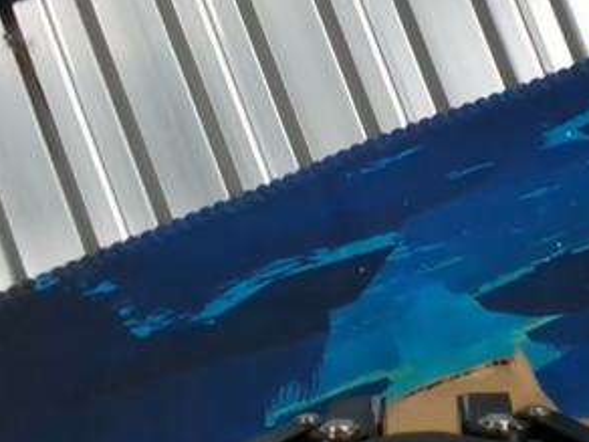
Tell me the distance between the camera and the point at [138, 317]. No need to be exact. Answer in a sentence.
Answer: I'd say 497mm.
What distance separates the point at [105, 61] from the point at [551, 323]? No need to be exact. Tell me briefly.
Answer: 276mm
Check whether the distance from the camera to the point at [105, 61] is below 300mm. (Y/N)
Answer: N.
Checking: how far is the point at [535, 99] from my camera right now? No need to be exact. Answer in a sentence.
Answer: The camera is 477mm from the point at [535, 99].
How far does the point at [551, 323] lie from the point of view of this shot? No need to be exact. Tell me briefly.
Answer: Roughly 472mm.
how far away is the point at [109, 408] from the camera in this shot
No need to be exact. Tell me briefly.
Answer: Approximately 497mm.
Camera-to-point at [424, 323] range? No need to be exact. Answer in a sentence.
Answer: It's roughly 480mm from the lens.
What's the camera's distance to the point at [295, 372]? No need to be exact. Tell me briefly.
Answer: About 486mm from the camera.
